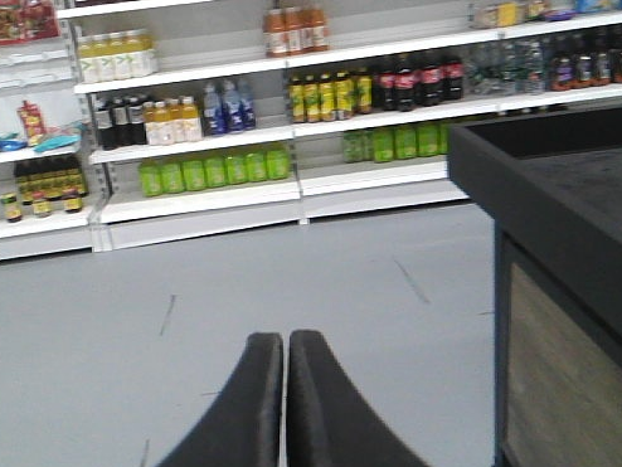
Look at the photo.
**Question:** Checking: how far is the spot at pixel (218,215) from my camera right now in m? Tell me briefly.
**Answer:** It's roughly 2.76 m from the lens.

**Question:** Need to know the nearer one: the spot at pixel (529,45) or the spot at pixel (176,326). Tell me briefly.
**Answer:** The spot at pixel (176,326) is closest.

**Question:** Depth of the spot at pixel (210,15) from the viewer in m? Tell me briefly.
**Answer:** 2.82 m from the camera.

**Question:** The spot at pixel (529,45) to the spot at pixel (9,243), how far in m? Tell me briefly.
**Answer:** That's roughly 2.45 m.

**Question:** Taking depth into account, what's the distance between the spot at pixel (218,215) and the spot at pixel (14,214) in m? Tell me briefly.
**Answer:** I get 0.92 m.

